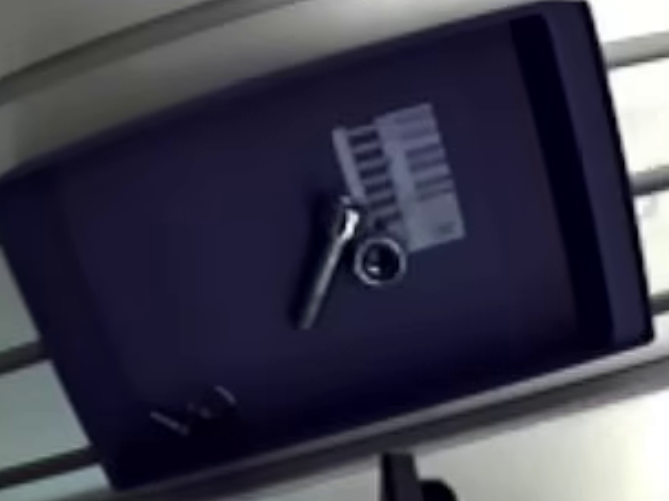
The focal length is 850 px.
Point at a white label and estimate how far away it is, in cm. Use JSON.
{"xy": [390, 149], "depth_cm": 28.5}
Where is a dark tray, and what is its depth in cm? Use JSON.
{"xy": [158, 222], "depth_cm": 29.6}
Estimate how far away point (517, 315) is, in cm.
31.3
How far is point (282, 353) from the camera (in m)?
0.317
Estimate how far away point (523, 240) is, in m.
0.300
